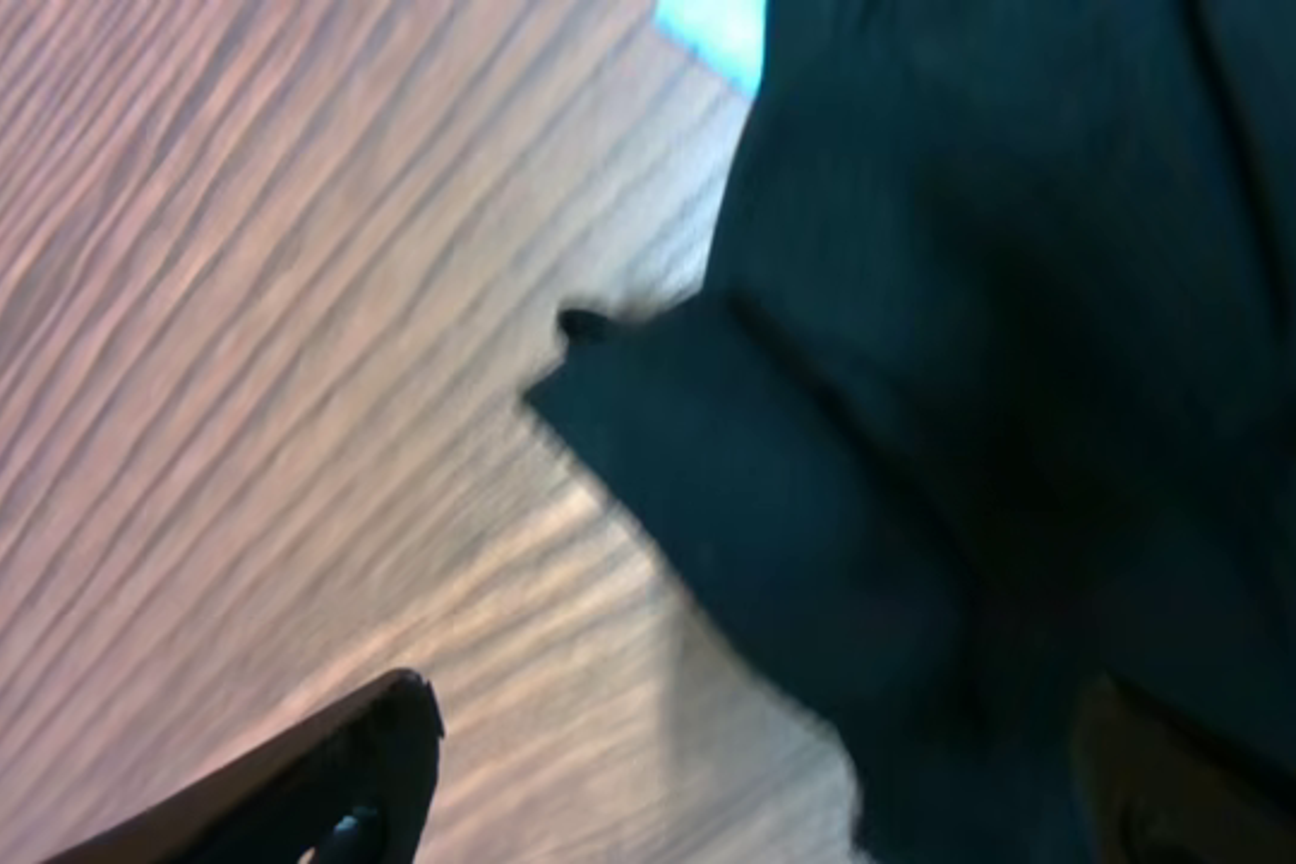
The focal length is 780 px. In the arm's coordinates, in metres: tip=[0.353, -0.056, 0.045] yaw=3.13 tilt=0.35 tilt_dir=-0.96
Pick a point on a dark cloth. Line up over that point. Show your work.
Dark cloth: pixel (1066, 416)
Where the gripper would land: (797, 611)
Offset right in the image ≈ 0.042 m
Offset up in the image ≈ 0.032 m
Image right, in the arm's axes = (cos(yaw), sin(yaw)) = (cos(3.13), sin(3.13)) = (-1.000, 0.012)
Image up, in the arm's axes = (-sin(yaw), cos(yaw)) = (-0.012, -1.000)
Move = offset right · image right + offset up · image up = 0.042 · (-1.000, 0.012) + 0.032 · (-0.012, -1.000) = (-0.042, -0.031) m
Goal = tip + move = (0.353, -0.056) + (-0.042, -0.031) = (0.311, -0.087) m
Distance to move = √((-0.042)² + (-0.031)²) = 0.052 m
Lined up already (within 0.02 m)? 0.052 ≥ 0.02, so no
